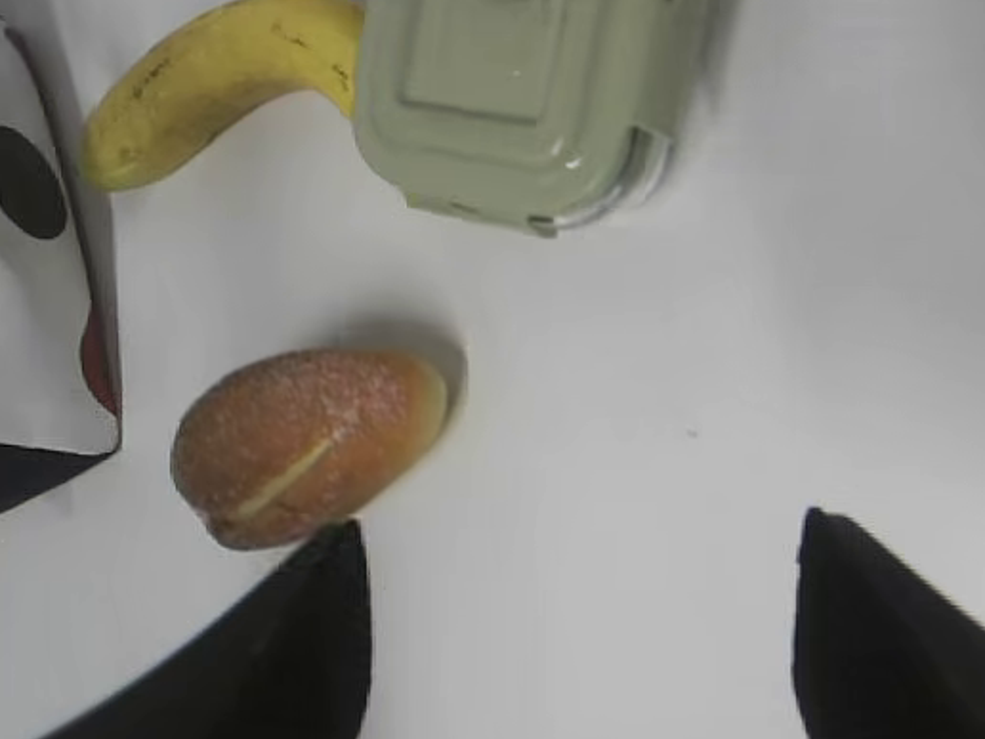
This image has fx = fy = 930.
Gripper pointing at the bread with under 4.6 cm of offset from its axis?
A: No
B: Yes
A: No
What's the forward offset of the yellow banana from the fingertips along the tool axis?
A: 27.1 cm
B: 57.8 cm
A: 27.1 cm
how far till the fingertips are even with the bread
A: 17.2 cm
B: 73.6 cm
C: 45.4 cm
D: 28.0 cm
A: 17.2 cm
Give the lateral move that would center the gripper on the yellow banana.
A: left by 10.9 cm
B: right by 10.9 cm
A: left by 10.9 cm
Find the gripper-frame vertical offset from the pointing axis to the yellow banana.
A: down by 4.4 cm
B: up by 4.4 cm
B: up by 4.4 cm
